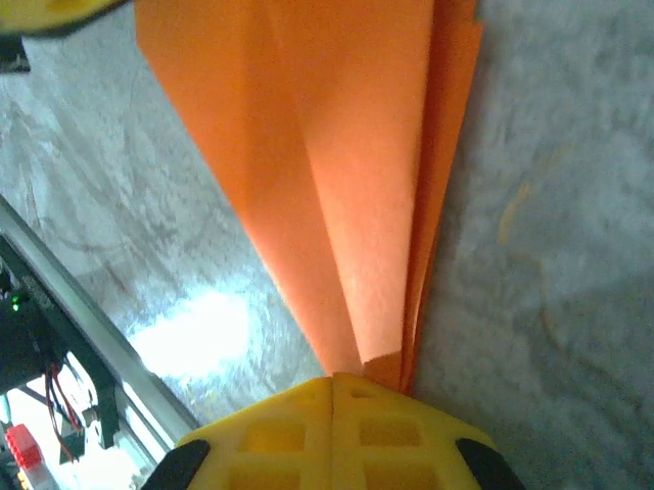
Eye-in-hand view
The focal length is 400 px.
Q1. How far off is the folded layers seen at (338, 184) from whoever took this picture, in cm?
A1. It's 7.6 centimeters away.

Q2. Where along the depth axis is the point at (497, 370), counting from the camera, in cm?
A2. Roughly 6.9 centimeters.

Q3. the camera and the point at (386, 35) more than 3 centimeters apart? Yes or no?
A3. yes

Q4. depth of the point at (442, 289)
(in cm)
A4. The depth is 7.1 centimeters.

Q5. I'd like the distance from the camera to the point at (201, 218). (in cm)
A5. It's roughly 11.7 centimeters from the lens.

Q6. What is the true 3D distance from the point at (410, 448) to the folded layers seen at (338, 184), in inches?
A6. Straight line: 1.8 inches.

